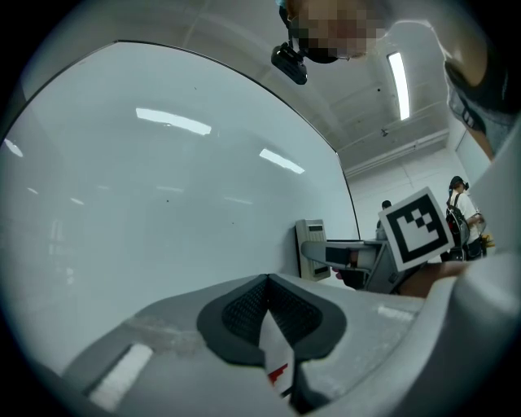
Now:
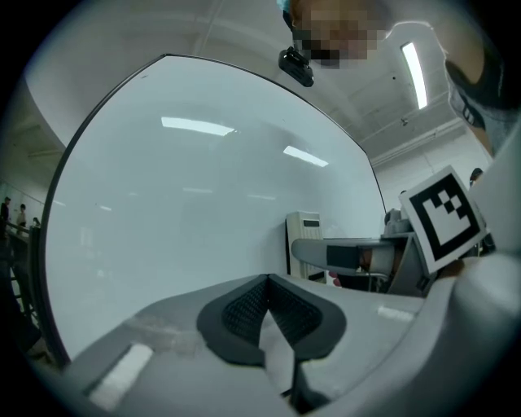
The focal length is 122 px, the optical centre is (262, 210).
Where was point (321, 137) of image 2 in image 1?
[254, 110]
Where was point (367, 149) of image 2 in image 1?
[343, 158]
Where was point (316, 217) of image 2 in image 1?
moved
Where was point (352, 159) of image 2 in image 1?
[309, 148]
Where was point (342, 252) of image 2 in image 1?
on the gripper
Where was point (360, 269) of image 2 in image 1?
on the gripper
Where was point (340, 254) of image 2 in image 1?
on the gripper
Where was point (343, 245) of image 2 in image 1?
on the gripper
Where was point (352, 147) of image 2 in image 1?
[315, 138]
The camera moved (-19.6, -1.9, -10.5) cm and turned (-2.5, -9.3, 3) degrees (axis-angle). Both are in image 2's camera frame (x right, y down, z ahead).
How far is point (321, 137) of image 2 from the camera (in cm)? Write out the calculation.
In image 1: (254, 110)
Lens distortion: too large to triangulate
Depth by eye: about 36.6 cm
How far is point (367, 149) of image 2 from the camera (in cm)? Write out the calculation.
In image 1: (343, 158)
Lens distortion: too large to triangulate
Depth by eye: about 259.3 cm
